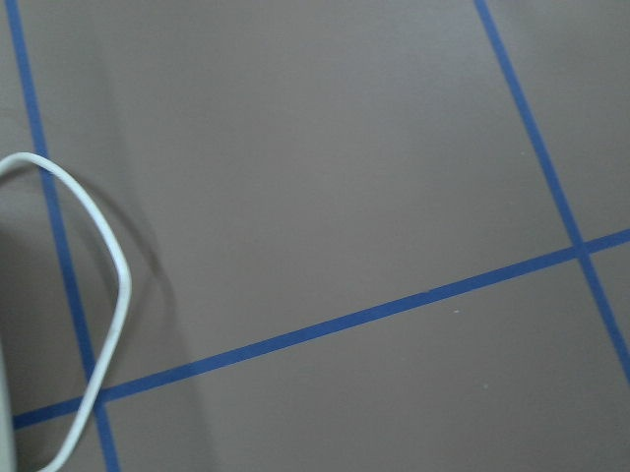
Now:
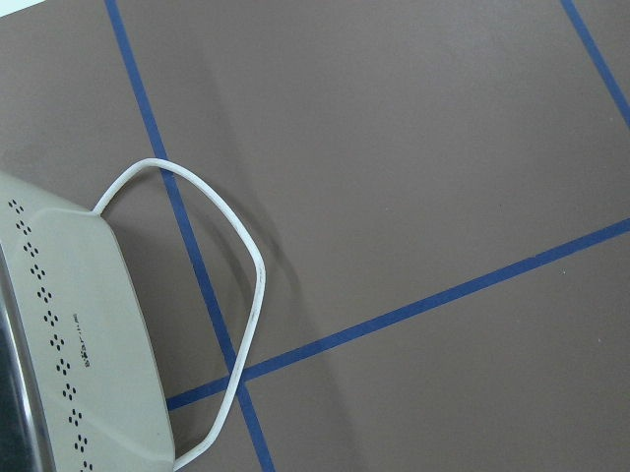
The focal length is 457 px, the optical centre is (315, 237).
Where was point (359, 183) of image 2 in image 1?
[253, 198]
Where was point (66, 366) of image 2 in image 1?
out of view
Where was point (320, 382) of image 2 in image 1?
[186, 408]
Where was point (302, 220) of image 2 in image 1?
[187, 232]
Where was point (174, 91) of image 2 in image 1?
[64, 81]
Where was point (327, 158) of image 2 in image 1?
[221, 168]
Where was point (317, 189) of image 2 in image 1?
[207, 200]
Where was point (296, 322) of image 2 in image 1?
[168, 341]
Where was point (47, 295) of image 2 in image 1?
out of view
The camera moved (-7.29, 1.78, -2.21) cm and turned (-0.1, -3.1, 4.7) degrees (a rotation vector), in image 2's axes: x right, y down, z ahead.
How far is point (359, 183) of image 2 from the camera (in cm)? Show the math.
Same point in image 1: (253, 198)
Lens distortion: small
With the camera's turn undone = (253, 198) rotated by (0.1, 3.1, -4.7) degrees = (275, 202)
Shift in x = 275 - 359 = -84 px
Pixels from centre = 275 - 315 = -40 px
Depth = (focal length * move right - pixels from centre * move ahead) / shift = (457 * (-7.29) - (-40) * (-2.21)) / (-84) = (-3331.53 - 88.4) / (-84) = -3419.93 / (-84) = 40.7 cm
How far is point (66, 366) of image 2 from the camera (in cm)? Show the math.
Same point in image 1: out of view, so can't triangulate
Depth ~ 24.3 cm
